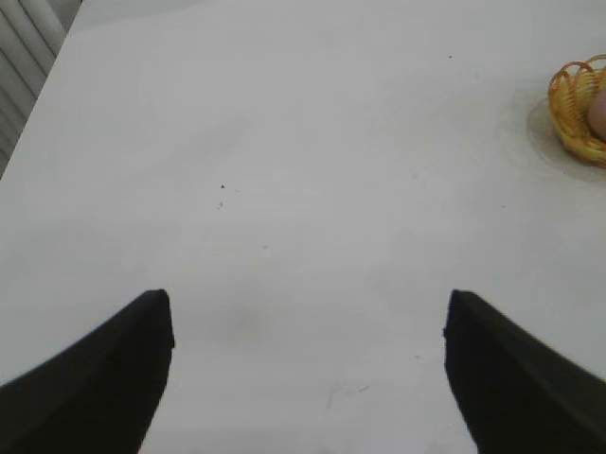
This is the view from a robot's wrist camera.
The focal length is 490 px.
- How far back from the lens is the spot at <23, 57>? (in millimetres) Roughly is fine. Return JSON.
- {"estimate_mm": 640}
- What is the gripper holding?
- The gripper isn't holding anything; its dark fingers are open and empty.
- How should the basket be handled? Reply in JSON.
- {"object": "basket", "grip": "gently by the rim or handle", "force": "light", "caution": "keep it level so the contents don't fall out"}
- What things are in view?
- A white tabletop, a yellow woven basket with a pinkish-brown item in it, and two dark gripper fingers are in view.
